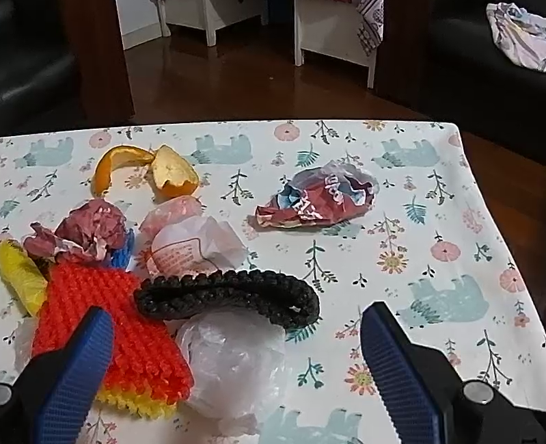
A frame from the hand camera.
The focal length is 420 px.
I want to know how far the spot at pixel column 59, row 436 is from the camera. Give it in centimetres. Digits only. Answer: 7.4
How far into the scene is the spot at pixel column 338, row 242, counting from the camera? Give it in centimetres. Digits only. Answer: 30.0
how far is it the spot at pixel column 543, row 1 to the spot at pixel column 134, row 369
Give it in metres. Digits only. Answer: 1.733
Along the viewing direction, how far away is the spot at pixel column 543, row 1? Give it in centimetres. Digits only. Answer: 118.2
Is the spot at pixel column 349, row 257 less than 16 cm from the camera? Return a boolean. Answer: False
